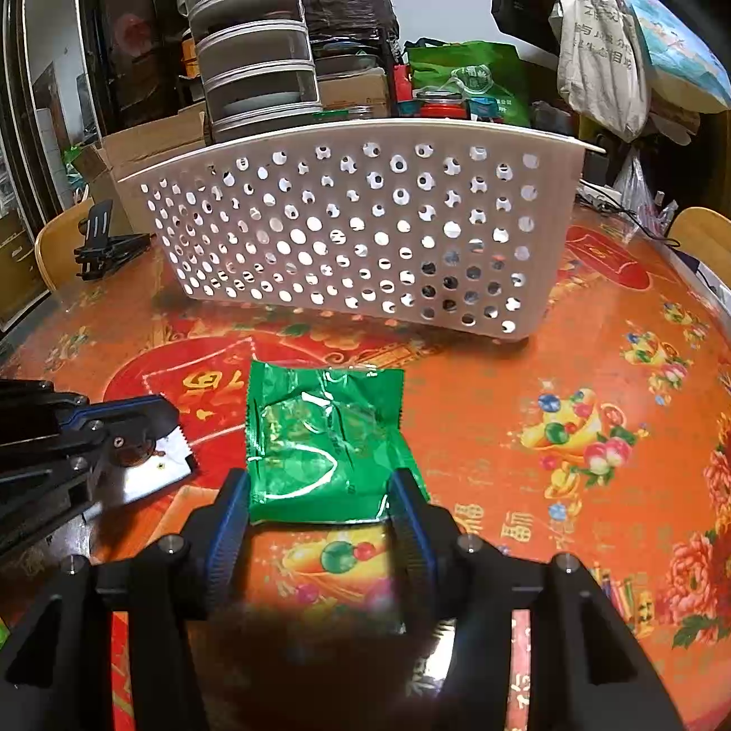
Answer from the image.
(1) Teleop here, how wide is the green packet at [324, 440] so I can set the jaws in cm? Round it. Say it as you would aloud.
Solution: Seven centimetres.
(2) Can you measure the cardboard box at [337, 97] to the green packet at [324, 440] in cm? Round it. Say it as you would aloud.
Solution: One hundred nine centimetres.
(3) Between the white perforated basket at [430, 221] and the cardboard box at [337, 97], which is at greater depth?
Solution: The cardboard box.
